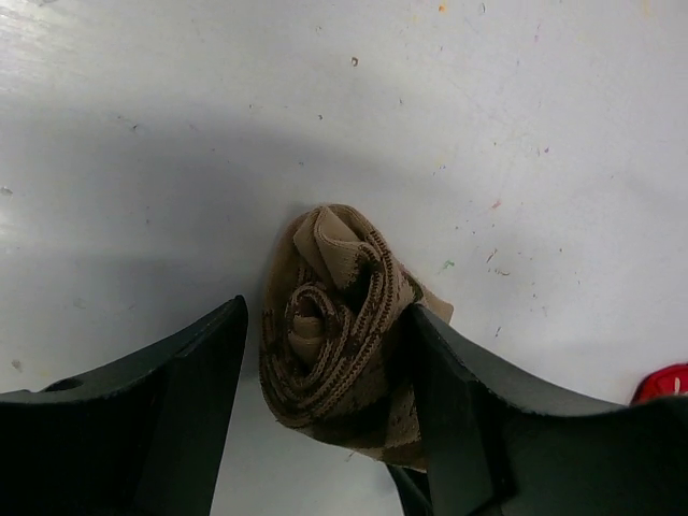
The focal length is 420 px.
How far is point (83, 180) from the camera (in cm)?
11.6
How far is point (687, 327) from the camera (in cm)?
41.5
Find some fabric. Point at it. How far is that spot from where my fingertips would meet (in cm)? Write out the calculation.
Where the fingertips would meet: pixel (325, 310), depth ≈ 14.9 cm
Fabric: pixel (335, 382), depth ≈ 12.8 cm
Forward = object depth - fingertip depth = 12.8 - 14.9 = -2.1 cm
Right of the fingertips ≈ 0.4 cm
Down from the fingertips ≈ 1.9 cm
Straight-line distance = sqrt(forward^2 + right^2 + down^2) = sqrt((-2.1)^2 + 0.4^2 + 1.9^2) = 2.9 cm
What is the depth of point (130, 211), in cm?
12.5
